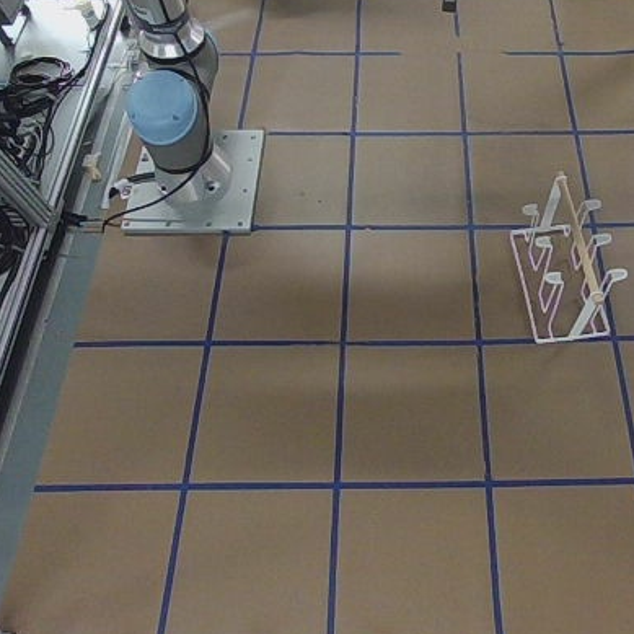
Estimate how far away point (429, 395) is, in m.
1.013
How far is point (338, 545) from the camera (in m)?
0.905
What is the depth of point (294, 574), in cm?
88.6
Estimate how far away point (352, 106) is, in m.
1.341
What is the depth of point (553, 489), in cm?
93.7
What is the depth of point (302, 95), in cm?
135.3
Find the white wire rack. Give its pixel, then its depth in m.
(566, 289), 1.110 m
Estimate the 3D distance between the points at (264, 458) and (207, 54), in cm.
72.7
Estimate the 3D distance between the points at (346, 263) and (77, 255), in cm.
138.1
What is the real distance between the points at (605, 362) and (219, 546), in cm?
68.8
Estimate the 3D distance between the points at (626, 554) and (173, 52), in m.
1.103
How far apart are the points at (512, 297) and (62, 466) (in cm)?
79.9
